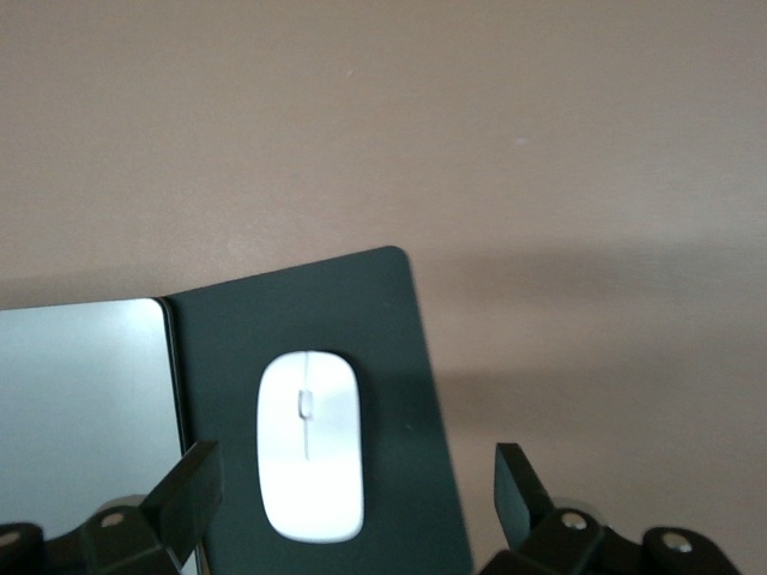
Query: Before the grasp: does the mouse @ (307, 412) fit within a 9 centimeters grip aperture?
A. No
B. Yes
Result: B
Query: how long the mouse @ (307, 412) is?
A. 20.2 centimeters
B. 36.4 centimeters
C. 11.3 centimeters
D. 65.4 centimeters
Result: C
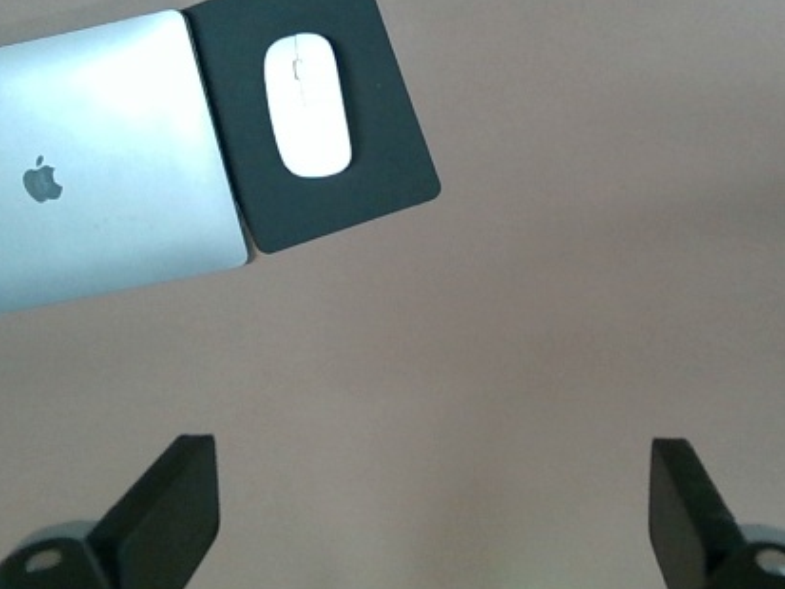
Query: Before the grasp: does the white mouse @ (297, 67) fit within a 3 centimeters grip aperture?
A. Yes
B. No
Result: B
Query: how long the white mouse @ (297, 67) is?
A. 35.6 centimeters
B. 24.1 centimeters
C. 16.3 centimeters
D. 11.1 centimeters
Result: D
